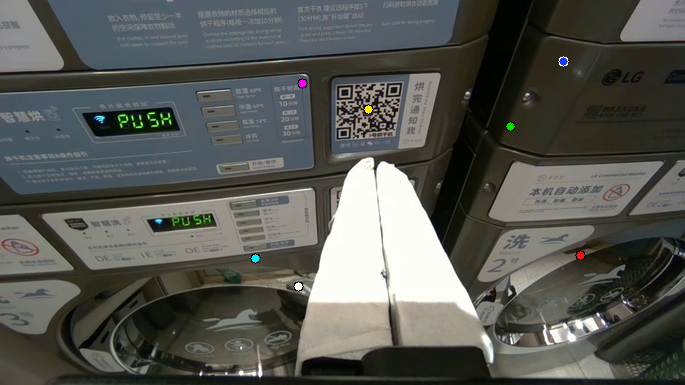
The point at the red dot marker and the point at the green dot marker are 0.37 meters apart.
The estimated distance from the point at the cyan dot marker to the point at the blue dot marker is 0.41 meters.
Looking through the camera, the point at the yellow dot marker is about 0.33 meters away.
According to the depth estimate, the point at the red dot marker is 0.62 meters from the camera.
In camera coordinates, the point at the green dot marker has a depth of 0.41 meters.
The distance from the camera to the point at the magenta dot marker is 0.30 meters.
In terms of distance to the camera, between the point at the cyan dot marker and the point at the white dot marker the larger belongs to the point at the white dot marker.
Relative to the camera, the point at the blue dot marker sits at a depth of 0.34 meters.
